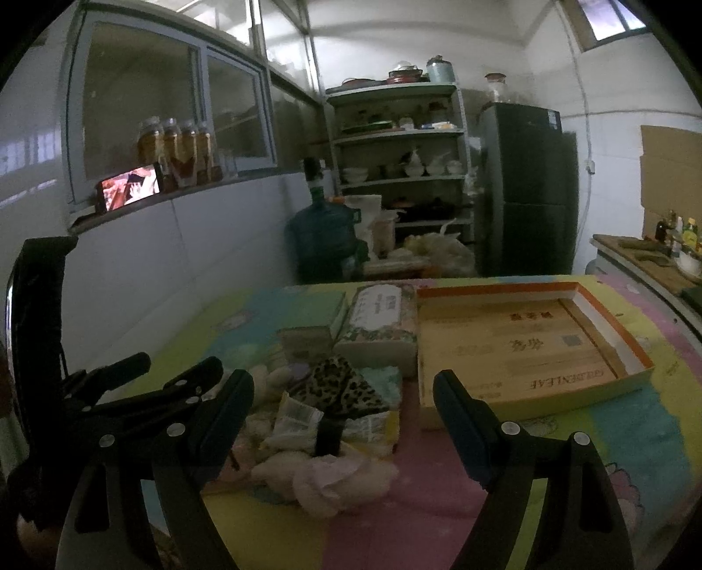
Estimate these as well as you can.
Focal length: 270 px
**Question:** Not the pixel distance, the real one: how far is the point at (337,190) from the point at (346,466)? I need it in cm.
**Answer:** Roughly 194cm

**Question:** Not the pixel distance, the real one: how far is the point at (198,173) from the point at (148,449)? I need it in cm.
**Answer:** Roughly 66cm

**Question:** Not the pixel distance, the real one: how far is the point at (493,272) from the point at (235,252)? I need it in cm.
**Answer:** Roughly 188cm

